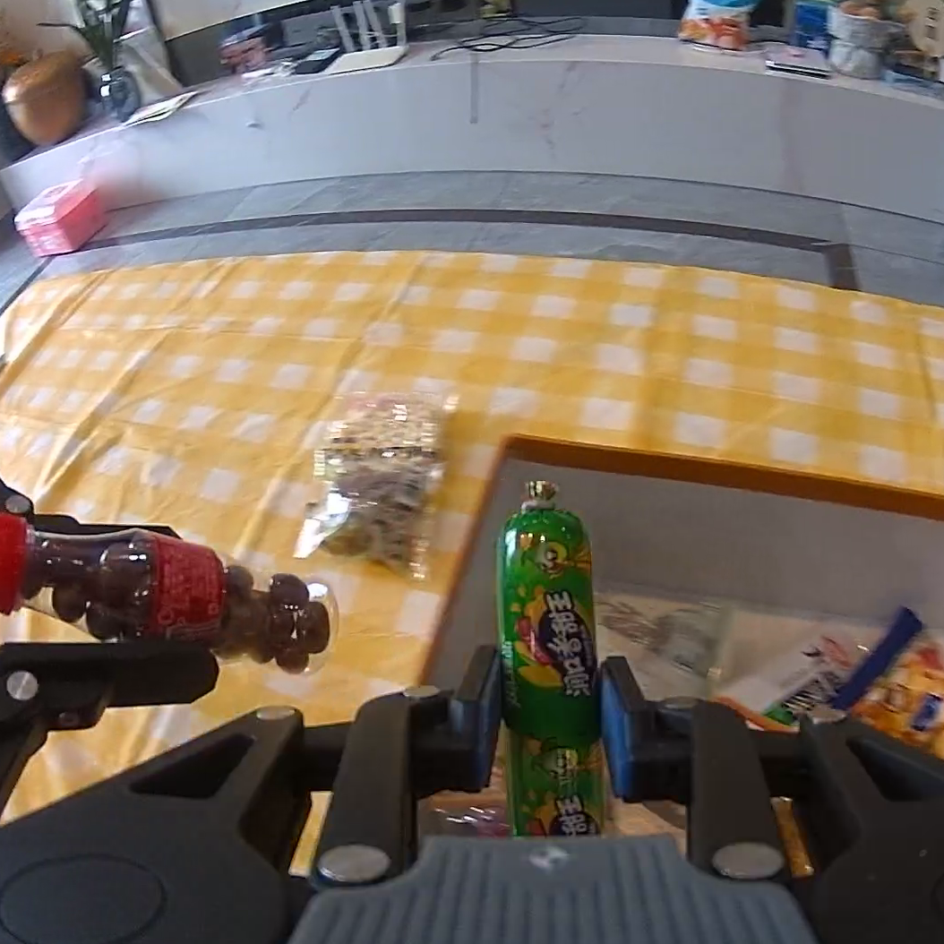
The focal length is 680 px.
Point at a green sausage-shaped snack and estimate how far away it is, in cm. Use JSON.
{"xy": [549, 624], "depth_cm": 13.5}
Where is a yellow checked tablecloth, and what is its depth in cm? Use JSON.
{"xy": [654, 356], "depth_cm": 48.0}
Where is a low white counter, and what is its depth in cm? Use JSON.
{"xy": [519, 114], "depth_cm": 136.4}
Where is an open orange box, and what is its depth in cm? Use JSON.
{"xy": [797, 490], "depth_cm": 27.4}
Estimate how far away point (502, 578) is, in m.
0.140
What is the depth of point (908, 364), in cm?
46.3
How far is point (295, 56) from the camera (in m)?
1.480
